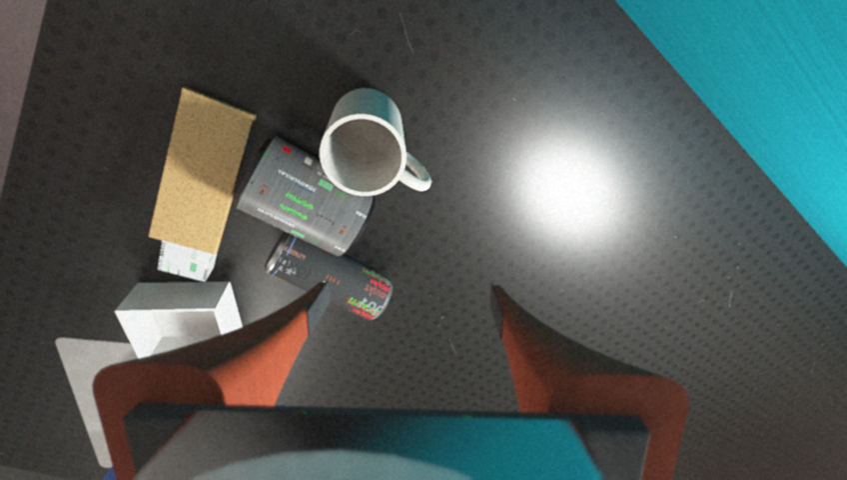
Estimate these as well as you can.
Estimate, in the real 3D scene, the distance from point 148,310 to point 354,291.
22 cm
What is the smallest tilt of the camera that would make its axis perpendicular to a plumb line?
57 deg
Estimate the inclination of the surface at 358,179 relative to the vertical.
0 deg
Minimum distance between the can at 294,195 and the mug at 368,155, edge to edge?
1 cm
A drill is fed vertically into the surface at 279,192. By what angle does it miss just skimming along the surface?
72 deg
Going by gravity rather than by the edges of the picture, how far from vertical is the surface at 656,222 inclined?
90 deg
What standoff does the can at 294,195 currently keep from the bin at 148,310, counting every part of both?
13 cm
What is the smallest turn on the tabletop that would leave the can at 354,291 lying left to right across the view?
37 deg
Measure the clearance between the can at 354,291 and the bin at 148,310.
7 cm
